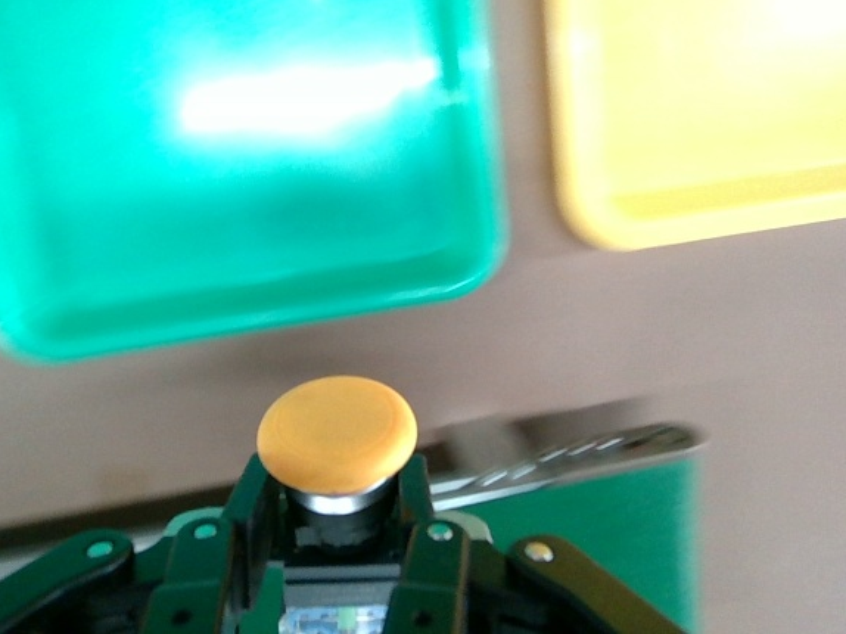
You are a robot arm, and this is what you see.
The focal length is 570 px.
**In this camera frame, is the yellow button above or below where the gripper is pointing, i.e. should it move up or down?**
Up.

**Forward distance along the approach axis, fingertips to the yellow tray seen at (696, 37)? No need to be exact.**
147 millimetres.

**Tell me the sideways offset of the yellow tray relative to the end effector. No need to be exact.**
176 millimetres right.

